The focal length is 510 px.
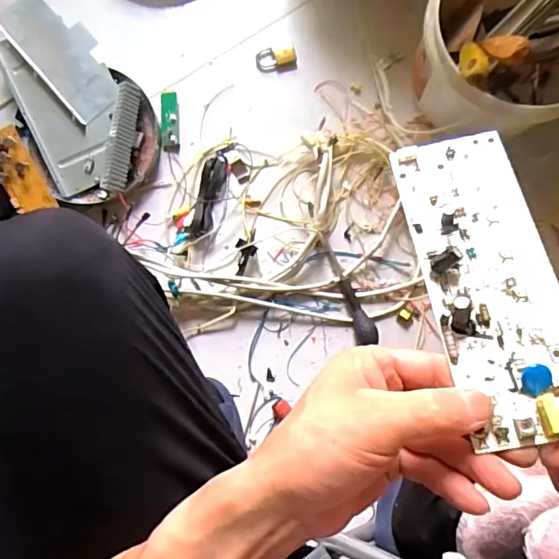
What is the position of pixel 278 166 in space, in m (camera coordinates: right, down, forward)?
(-0.002, -0.164, 0.747)

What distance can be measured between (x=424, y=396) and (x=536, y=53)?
0.576 metres

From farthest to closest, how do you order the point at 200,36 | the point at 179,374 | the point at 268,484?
the point at 200,36, the point at 179,374, the point at 268,484

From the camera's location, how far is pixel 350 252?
2.428 feet

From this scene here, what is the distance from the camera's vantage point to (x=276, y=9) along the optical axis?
80.2cm

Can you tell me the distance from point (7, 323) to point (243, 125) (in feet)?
1.761

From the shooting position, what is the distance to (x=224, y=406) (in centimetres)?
68.5

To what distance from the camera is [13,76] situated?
2.341 ft

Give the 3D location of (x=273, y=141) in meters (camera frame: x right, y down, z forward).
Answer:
(-0.009, -0.201, 0.750)

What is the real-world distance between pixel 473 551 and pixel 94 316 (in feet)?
1.441

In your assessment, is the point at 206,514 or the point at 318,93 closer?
the point at 206,514

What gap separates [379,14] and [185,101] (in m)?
0.318

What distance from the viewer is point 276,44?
29.96 inches

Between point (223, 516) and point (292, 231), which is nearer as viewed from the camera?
point (223, 516)

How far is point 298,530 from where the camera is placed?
0.266 metres

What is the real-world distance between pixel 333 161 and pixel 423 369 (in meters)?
0.510

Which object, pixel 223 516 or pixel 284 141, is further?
pixel 284 141

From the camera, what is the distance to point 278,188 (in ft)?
2.462

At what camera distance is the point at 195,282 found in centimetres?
73.5

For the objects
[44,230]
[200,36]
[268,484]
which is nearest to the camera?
[268,484]

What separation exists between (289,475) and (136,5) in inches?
29.93

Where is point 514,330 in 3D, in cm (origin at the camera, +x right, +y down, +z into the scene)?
(13.0, 2.8, 28.3)

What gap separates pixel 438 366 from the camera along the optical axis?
0.926ft
